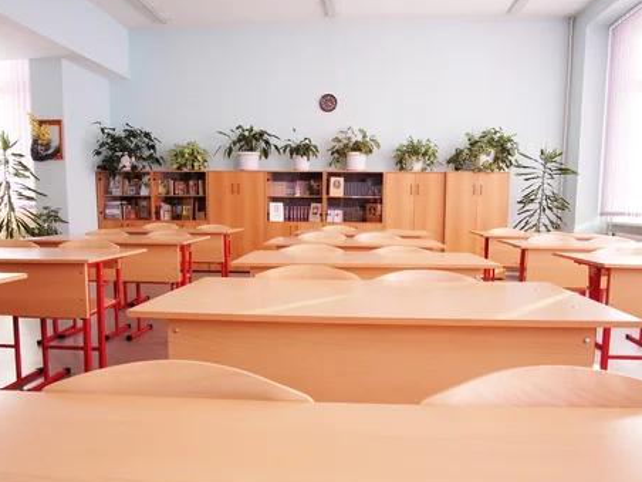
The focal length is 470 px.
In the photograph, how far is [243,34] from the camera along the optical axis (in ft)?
23.0

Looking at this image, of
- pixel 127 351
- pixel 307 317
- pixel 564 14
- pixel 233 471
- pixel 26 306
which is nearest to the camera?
pixel 233 471

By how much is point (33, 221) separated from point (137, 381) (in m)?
6.15

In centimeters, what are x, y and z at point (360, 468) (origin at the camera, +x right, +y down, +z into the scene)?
(5, 29, 58)

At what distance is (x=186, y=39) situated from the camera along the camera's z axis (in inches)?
280

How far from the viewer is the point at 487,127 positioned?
6.76 meters

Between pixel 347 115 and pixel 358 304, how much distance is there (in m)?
5.79

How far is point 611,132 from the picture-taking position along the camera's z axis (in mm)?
5938

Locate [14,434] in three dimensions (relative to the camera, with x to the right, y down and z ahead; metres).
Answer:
(-0.44, 0.28, 0.67)

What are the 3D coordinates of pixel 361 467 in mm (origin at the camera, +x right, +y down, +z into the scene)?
(52, 287, 586)

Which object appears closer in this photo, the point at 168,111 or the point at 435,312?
the point at 435,312

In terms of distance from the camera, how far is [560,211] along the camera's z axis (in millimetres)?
6633

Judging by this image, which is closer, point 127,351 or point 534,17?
point 127,351

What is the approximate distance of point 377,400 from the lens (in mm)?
1465

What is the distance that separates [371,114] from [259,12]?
207 centimetres

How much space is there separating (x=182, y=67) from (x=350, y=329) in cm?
674

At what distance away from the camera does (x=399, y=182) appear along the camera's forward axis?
6.46m

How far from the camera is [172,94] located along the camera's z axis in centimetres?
717

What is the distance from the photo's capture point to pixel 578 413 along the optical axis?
2.39 feet

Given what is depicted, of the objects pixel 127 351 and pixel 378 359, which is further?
pixel 127 351

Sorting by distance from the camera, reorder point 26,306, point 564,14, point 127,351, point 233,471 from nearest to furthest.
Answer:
point 233,471 → point 26,306 → point 127,351 → point 564,14

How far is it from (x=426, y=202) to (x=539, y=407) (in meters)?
5.86

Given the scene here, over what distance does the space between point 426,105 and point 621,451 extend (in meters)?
6.69
